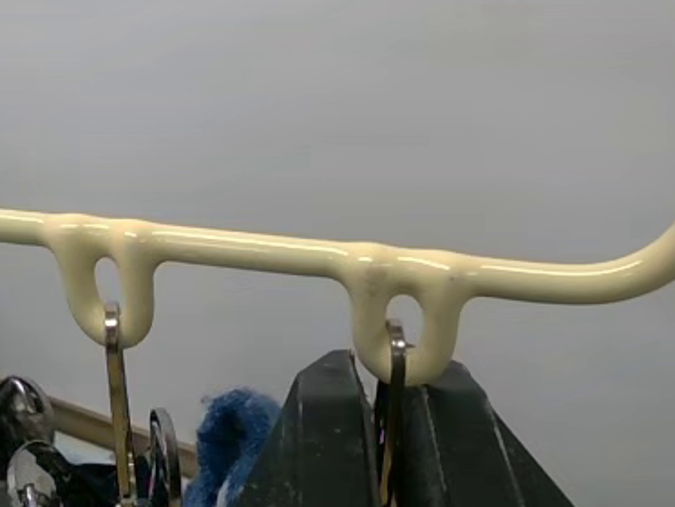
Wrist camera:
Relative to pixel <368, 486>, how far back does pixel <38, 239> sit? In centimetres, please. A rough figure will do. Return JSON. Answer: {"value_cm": 3}
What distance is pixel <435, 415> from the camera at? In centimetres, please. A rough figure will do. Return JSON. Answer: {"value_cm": 8}
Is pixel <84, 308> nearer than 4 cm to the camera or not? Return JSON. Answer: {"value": false}
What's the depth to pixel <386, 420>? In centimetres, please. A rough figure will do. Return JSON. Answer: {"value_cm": 9}
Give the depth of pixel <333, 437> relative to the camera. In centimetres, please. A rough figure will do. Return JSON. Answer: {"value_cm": 7}
